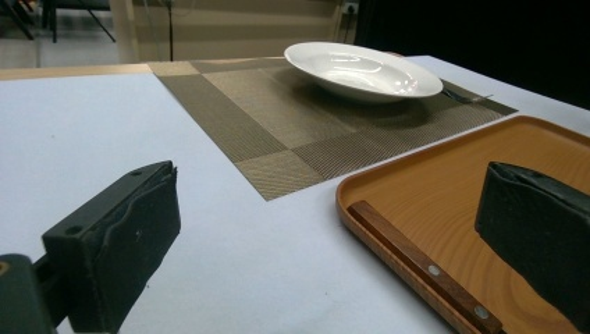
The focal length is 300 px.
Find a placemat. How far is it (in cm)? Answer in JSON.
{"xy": [298, 135], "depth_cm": 29.6}
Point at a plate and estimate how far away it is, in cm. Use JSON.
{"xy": [365, 74], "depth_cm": 47.0}
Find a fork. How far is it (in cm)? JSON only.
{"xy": [461, 99], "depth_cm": 46.8}
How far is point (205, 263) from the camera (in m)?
0.164
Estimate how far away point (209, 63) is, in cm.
43.9
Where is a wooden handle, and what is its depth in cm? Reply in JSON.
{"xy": [447, 288], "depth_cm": 15.4}
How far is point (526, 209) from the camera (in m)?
0.074
